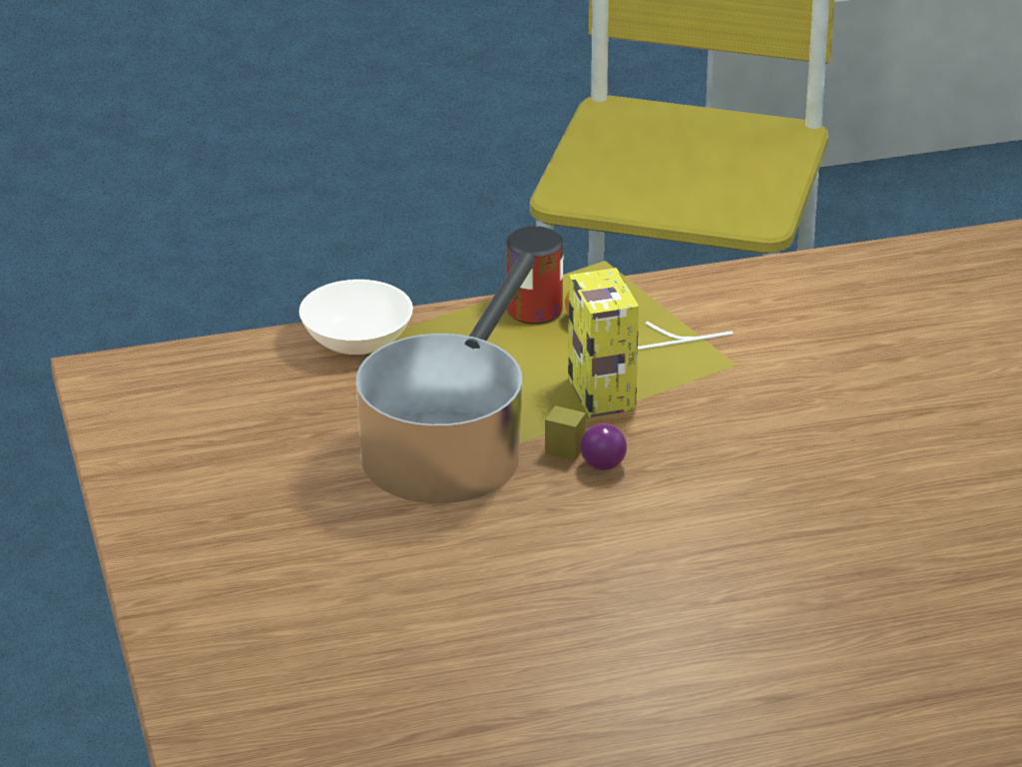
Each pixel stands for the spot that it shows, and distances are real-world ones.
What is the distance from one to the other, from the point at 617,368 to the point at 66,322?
2.01 meters

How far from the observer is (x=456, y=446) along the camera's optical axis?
3481 millimetres

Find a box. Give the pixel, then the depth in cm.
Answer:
(603, 343), 361.9 cm

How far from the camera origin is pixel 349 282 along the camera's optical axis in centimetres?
385.6

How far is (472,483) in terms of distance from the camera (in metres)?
3.52

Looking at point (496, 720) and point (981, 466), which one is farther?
point (981, 466)

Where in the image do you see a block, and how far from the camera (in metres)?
(564, 432), 3.584 metres

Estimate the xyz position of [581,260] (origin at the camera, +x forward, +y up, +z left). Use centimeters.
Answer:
(559.7, 23.4, -13.3)

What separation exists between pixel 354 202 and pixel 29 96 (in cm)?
82.4

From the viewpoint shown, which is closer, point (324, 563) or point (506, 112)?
point (324, 563)

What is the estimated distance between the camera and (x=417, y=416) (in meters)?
3.67

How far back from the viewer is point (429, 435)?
136.56 inches

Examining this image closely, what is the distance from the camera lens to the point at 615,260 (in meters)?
5.60

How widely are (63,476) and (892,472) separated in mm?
1885

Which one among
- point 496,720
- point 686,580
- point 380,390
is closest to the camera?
point 496,720

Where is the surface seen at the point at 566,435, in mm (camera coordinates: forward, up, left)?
(3585, -64, -67)

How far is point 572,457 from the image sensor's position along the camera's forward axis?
141.69 inches

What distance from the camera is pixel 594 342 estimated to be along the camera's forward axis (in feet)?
11.86

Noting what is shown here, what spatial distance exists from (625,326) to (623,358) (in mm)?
47
